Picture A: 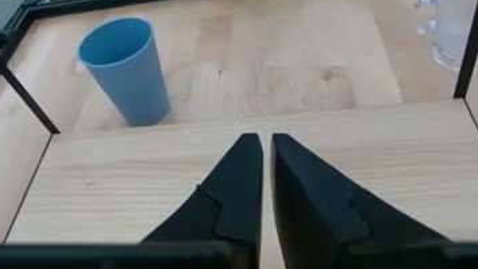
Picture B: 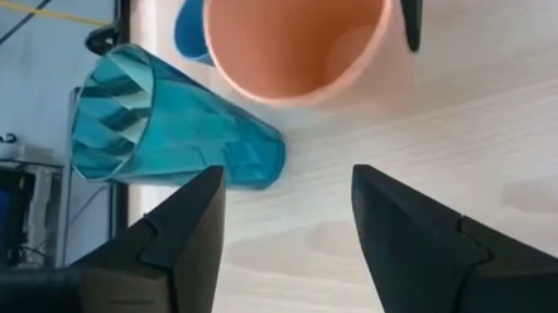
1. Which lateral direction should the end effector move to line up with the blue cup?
left
